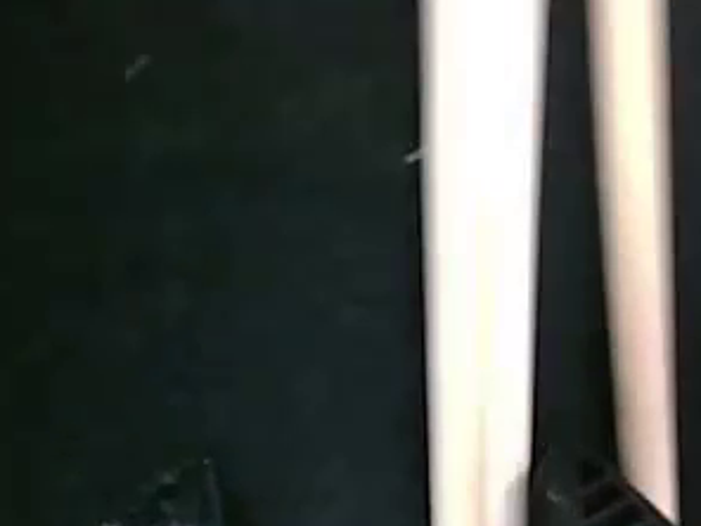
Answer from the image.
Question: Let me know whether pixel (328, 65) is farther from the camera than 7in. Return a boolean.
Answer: False

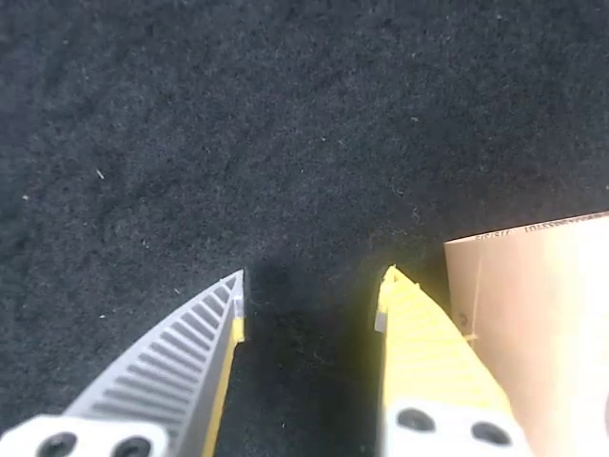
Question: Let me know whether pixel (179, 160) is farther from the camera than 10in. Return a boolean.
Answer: False

